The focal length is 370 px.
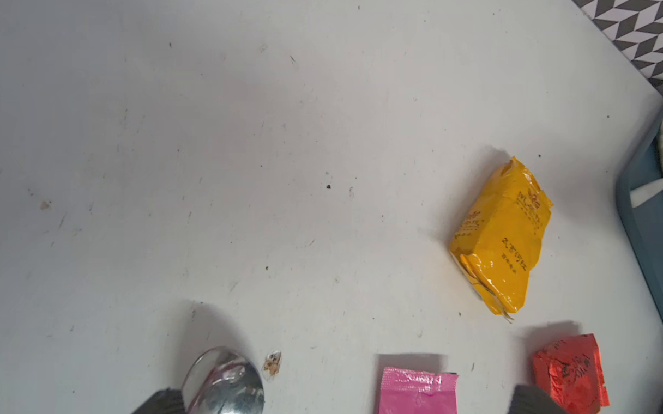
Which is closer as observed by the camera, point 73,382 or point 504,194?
point 73,382

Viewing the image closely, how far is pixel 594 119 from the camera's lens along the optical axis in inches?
15.96

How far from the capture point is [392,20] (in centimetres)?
26.2

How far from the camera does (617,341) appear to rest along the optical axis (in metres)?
0.382

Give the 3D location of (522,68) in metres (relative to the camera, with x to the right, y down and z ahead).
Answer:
(0.180, -0.124, 0.348)

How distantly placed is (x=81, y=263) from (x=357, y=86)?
0.179 metres

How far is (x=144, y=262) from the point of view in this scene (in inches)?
6.34

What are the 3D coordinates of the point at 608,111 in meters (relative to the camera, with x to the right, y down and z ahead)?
(0.313, -0.103, 0.426)

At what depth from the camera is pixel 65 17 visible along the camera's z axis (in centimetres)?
15.0

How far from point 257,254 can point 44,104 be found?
0.113 meters

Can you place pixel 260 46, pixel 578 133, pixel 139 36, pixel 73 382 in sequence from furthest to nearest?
1. pixel 578 133
2. pixel 260 46
3. pixel 139 36
4. pixel 73 382

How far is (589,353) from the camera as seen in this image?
323 mm

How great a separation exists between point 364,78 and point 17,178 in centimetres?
19.3

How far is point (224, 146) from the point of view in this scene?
18.5 centimetres

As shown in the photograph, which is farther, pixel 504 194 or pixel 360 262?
pixel 504 194

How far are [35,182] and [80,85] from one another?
4.3 centimetres

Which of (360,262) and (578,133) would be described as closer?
(360,262)

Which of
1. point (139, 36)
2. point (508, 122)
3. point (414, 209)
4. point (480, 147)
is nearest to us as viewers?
point (139, 36)

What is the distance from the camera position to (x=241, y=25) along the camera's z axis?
19.6cm

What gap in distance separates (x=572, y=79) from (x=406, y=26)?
23.3 cm

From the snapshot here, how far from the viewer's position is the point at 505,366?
287 mm

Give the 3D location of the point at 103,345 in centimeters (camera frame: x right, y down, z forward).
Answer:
(-9.4, 5.3, 15.1)

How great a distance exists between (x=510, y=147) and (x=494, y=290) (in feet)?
0.430
